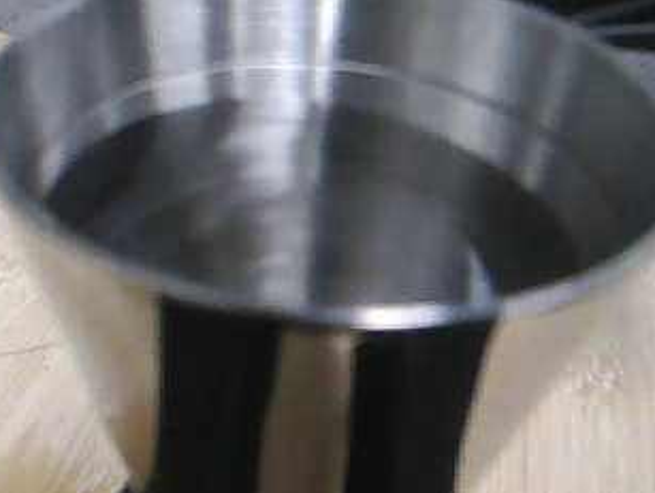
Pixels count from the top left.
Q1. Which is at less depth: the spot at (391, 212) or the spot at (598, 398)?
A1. The spot at (391, 212) is the nearer one.

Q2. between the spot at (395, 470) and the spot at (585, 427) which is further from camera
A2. The spot at (585, 427), it's more distant.

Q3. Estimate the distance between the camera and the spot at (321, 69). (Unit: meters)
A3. Somewhere near 0.087 m.

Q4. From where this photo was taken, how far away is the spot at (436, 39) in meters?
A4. Around 0.085 m.

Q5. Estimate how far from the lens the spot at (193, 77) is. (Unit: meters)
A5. Maybe 0.086 m.

